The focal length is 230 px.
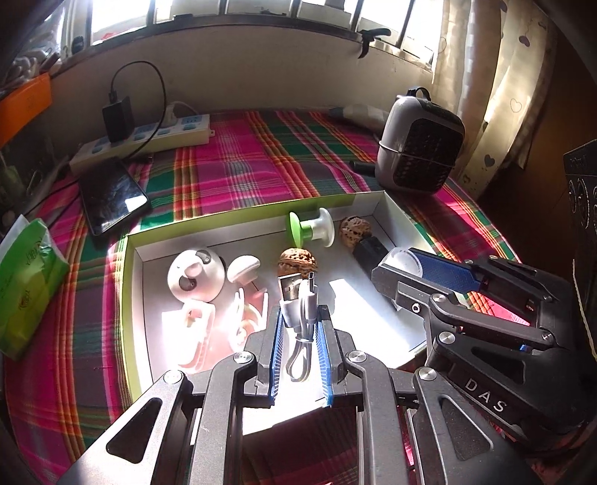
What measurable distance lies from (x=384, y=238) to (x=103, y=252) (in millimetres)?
284

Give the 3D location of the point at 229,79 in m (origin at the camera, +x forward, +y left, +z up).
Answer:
(0.339, 0.135, 0.340)

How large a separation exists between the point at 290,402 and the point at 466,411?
0.11m

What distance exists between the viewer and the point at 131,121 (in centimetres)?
25.1

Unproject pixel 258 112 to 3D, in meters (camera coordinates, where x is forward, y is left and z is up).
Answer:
(0.398, 0.082, 0.287)

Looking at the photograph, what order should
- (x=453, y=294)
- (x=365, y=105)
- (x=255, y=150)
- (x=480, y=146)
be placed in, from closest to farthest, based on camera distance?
1. (x=453, y=294)
2. (x=255, y=150)
3. (x=365, y=105)
4. (x=480, y=146)

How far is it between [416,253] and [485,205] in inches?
36.80

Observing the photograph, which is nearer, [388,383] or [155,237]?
[388,383]

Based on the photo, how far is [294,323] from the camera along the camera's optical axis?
0.358 ft

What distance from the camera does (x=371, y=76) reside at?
40.6 cm

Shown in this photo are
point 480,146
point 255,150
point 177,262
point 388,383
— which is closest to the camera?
point 388,383

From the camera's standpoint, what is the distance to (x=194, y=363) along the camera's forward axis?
11.3cm

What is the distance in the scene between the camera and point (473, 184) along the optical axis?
2.254ft

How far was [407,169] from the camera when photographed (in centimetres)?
25.0

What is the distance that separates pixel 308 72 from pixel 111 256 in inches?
18.93

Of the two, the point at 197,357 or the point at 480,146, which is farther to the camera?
the point at 480,146

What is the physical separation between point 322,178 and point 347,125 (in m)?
0.24

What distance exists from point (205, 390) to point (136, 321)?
96 mm

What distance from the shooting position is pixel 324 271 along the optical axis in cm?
19.0

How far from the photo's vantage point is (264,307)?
0.481 feet

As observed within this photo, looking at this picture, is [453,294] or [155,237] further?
[155,237]

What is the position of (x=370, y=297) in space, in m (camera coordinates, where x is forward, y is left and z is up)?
(0.182, -0.059, -0.036)

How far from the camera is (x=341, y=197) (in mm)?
203
